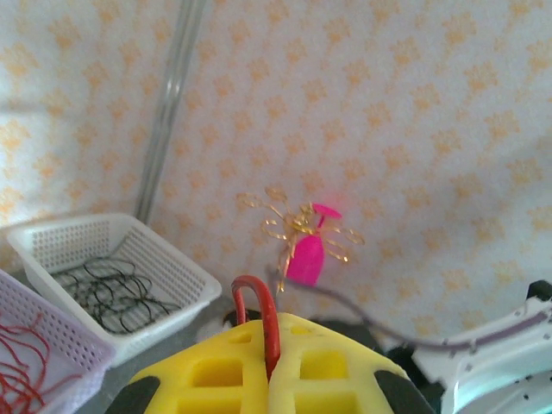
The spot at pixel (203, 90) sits 819 millimetres from the camera.
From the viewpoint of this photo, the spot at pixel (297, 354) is 69 millimetres away.
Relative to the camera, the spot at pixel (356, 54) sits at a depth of 674 millimetres.
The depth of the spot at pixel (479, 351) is 353 millimetres.
